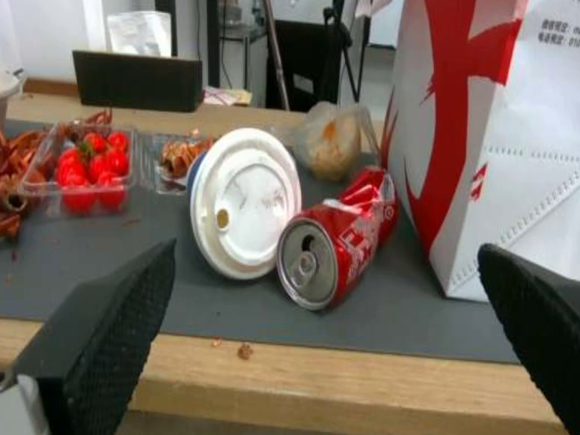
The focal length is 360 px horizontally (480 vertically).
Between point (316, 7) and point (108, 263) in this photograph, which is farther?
point (316, 7)

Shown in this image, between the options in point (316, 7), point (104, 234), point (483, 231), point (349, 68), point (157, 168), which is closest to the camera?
point (483, 231)

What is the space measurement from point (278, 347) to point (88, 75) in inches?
26.18

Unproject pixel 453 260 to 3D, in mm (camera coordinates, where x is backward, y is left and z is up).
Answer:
(-298, -135, -27)

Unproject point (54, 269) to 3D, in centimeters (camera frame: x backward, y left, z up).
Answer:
(-30.1, 19.5, -3.3)

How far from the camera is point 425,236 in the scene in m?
0.349

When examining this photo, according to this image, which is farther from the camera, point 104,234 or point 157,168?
point 157,168

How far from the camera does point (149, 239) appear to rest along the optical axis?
0.347 m

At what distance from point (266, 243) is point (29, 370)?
0.220m

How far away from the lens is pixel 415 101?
365 millimetres

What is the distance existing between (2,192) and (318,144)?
1.130 feet

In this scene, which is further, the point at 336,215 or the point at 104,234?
the point at 104,234

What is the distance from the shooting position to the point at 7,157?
1.307 ft

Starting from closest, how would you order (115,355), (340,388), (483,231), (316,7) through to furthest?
(115,355) < (340,388) < (483,231) < (316,7)

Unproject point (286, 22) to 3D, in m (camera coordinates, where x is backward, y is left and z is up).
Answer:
(-2.597, 0.025, 1.027)

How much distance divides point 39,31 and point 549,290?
0.966 meters

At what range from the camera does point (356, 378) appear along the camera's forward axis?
0.243 m

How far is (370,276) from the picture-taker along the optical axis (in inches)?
12.83

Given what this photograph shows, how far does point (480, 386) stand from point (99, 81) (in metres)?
0.754

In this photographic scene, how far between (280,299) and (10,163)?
309mm

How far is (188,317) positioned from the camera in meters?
0.270

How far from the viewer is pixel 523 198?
0.283m

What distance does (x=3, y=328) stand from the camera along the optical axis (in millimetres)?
248
